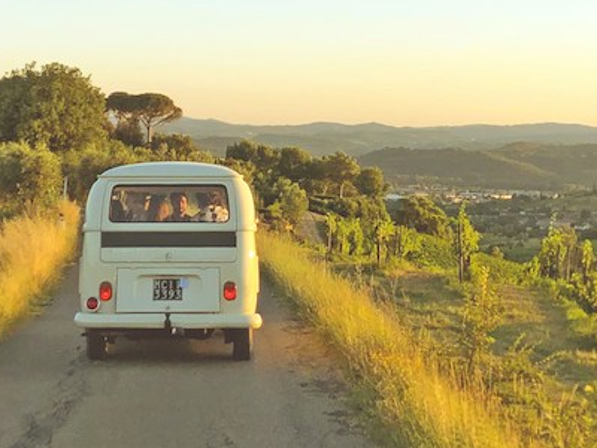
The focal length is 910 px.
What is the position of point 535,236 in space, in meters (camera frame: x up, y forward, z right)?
(-0.83, 60.71, 15.65)

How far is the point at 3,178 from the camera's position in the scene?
3672 cm

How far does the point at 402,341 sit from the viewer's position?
10.8m

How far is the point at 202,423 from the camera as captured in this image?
7.99 metres

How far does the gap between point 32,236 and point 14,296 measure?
659 cm

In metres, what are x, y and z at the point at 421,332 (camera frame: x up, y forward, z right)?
(-1.39, 11.85, 1.59)

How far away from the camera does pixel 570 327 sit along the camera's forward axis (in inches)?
802

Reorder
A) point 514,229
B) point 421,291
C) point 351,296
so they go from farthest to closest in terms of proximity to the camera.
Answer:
point 514,229
point 421,291
point 351,296

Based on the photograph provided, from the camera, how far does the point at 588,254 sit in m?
29.5

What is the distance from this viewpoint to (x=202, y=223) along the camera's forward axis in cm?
1063

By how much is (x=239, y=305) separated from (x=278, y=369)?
33.9 inches

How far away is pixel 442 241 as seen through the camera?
55988 millimetres

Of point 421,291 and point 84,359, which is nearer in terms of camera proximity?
point 84,359

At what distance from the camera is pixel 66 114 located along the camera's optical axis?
58207mm

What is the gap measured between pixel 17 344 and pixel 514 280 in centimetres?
2187

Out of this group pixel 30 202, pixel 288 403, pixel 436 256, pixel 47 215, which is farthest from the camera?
pixel 436 256

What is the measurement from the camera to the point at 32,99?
187 ft

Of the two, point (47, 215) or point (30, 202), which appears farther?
point (30, 202)

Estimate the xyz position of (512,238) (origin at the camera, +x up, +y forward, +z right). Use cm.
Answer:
(-91, 5922, 1382)

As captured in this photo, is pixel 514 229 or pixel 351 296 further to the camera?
pixel 514 229

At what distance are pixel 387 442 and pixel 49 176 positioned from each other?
32.3 m

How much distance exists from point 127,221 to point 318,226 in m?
43.7

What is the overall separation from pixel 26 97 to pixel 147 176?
49.6 metres
